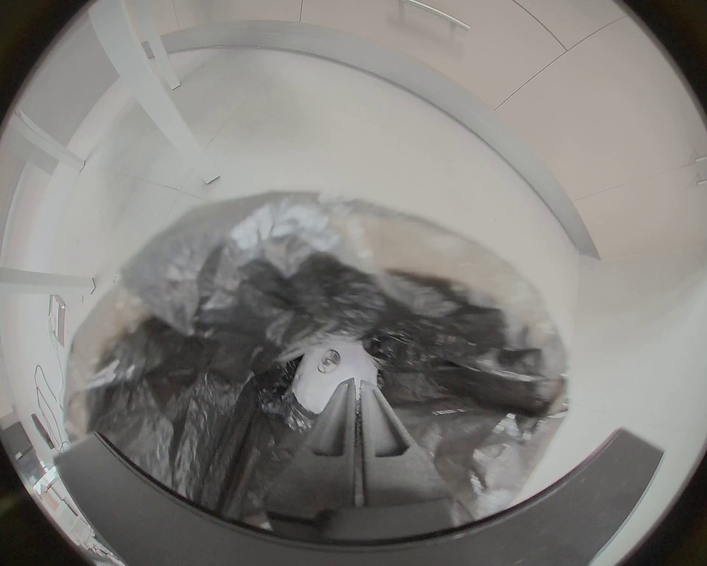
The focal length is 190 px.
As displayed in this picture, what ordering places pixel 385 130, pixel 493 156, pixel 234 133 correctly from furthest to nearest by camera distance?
pixel 493 156, pixel 385 130, pixel 234 133

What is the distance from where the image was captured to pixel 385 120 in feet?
1.034

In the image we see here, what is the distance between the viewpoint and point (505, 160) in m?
0.407

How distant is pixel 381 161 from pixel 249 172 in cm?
22.7

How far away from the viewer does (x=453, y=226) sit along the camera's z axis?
33.3 cm

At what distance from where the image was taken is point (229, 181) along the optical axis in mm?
245

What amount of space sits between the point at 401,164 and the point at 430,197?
0.266 feet

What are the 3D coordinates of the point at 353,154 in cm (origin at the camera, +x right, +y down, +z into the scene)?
(0.0, -22.6, 29.4)

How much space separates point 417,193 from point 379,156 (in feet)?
0.322

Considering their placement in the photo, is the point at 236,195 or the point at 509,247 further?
the point at 509,247

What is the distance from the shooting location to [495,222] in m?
0.368

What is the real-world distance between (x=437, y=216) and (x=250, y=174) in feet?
1.089

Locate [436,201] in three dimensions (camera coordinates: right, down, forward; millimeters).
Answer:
(159, -156, 328)

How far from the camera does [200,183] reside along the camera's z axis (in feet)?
0.766

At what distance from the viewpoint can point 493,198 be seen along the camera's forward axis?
37.4 centimetres

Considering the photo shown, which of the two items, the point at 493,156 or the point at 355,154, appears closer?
the point at 355,154

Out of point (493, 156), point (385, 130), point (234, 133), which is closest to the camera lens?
point (234, 133)

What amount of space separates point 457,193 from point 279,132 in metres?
0.363

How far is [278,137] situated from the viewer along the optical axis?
0.265m

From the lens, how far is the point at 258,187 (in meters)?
0.256

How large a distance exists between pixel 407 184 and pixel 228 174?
0.308 metres

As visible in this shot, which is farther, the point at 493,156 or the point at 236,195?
the point at 493,156

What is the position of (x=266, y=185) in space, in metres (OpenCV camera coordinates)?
(-0.134, -0.152, 0.259)
